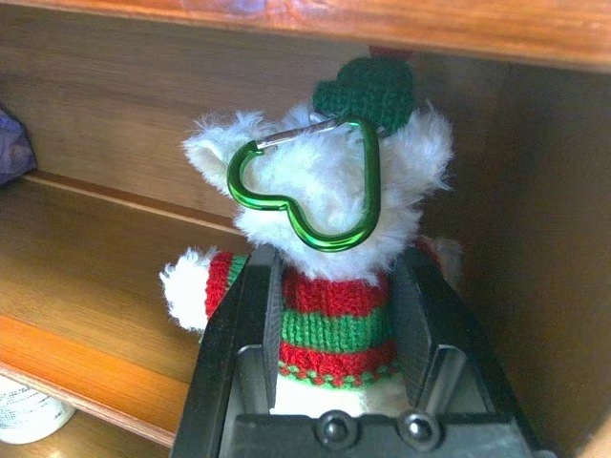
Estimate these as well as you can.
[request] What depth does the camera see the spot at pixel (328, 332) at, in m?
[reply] Approximately 0.095 meters.
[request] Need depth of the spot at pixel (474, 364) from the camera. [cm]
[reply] About 6.6 centimeters from the camera.
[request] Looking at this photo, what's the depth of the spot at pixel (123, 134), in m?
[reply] Looks like 0.285 meters.
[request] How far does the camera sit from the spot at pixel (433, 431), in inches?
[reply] Maybe 2.2 inches.
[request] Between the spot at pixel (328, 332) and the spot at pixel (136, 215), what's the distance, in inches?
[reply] About 9.4 inches, straight-line.
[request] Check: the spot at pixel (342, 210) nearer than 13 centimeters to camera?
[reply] yes
